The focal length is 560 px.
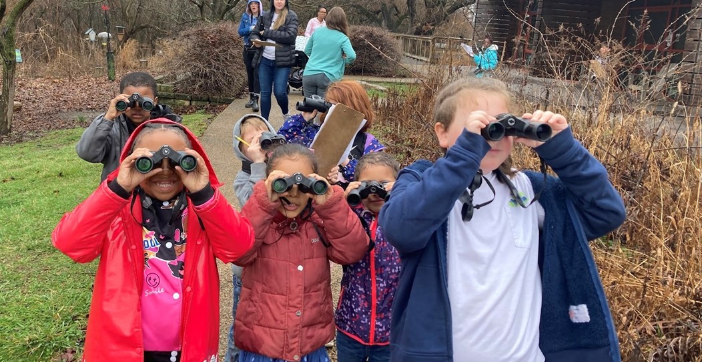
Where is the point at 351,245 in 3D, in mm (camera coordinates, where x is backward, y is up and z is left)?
(-2266, -261, -1)

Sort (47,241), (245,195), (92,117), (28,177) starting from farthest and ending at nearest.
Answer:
1. (92,117)
2. (28,177)
3. (47,241)
4. (245,195)

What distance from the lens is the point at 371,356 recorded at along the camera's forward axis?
243 cm

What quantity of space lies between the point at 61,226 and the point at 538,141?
1.65 meters

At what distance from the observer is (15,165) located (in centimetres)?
750

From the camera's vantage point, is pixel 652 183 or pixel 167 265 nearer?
pixel 167 265

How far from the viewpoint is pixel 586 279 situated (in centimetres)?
166

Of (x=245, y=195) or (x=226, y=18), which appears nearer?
(x=245, y=195)

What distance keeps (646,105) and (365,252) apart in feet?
9.40

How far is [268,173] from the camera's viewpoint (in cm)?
243

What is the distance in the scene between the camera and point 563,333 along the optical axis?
1.69m

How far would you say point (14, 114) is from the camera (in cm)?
1259

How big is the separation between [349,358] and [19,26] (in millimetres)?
24021

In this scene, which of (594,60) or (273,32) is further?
(273,32)

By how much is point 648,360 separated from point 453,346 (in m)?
1.42

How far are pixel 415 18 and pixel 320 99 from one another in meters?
28.9

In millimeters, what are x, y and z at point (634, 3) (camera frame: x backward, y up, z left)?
(-15875, 5046, -8056)

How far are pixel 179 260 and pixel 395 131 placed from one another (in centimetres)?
543

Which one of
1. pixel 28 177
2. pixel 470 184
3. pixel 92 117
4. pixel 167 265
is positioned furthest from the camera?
pixel 92 117

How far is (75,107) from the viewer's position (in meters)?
13.7

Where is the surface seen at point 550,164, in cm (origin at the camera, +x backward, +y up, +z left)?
(-163, 5, -58)

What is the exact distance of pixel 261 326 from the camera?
7.29 feet

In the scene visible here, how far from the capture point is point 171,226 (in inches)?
86.4
